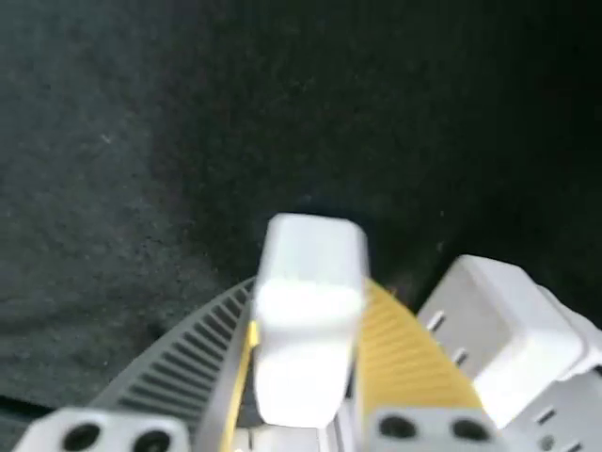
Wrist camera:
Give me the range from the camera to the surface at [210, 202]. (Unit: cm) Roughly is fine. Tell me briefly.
Its depth is about 11 cm.

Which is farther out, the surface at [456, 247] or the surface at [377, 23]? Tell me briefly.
The surface at [456, 247], I'd say.

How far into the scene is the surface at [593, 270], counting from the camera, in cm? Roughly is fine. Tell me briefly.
12 cm from the camera.

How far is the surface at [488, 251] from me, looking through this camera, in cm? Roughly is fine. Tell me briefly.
I'd estimate 12 cm.

